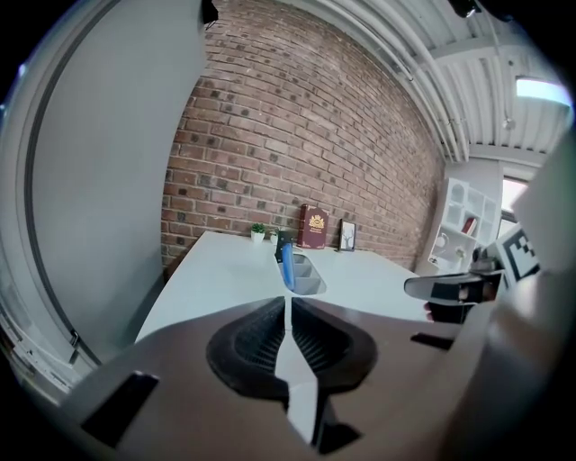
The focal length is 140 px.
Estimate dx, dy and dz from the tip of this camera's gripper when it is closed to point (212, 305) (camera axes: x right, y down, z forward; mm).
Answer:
(-155, 94, 118)

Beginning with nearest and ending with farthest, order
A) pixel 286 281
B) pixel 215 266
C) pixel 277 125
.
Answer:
pixel 286 281 → pixel 215 266 → pixel 277 125

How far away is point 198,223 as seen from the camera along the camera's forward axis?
22.70 inches

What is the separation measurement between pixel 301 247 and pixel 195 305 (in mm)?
543

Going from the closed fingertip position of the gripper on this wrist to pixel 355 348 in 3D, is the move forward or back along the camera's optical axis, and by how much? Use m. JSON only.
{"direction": "back", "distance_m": 0.071}

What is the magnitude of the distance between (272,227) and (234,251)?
275mm

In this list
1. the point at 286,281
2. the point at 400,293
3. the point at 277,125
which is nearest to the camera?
the point at 286,281

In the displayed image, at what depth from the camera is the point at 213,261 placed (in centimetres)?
37.6

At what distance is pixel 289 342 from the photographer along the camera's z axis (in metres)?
0.197

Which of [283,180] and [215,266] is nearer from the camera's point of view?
[215,266]

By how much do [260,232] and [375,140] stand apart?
1.057 m

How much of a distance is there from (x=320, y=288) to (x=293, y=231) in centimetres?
52.2

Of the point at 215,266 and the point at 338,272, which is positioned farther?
the point at 338,272

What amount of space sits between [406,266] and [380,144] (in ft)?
5.770

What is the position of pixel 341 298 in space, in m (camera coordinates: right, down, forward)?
(0.158, 0.199, 0.360)

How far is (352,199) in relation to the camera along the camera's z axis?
2.806ft

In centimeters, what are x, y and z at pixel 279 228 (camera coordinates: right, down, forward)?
(-4.3, -1.3, 72.6)

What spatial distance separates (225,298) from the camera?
25.8 cm

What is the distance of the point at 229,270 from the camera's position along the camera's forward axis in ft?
1.176

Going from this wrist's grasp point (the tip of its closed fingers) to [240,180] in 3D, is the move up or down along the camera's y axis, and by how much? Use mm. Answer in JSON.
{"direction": "up", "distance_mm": 287}

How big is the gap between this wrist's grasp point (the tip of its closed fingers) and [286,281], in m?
0.106

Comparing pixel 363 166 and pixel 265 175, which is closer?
pixel 265 175

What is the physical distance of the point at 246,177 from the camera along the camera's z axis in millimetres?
597

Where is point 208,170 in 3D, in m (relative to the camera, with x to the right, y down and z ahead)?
(-0.354, -0.269, 0.530)

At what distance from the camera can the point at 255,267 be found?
0.412 m

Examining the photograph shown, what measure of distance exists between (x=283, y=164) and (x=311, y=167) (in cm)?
16.5

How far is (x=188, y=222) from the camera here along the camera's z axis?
0.559m
